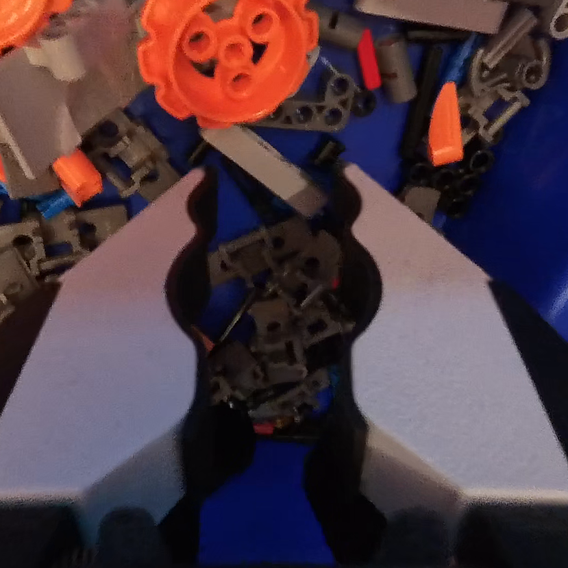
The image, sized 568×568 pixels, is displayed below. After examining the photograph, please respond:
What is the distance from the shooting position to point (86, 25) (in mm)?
95

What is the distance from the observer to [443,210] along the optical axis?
0.552 feet

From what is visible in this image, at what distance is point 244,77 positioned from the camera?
0.122m

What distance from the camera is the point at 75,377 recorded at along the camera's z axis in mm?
78

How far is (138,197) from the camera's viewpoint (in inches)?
5.86

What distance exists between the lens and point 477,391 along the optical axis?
7.6cm
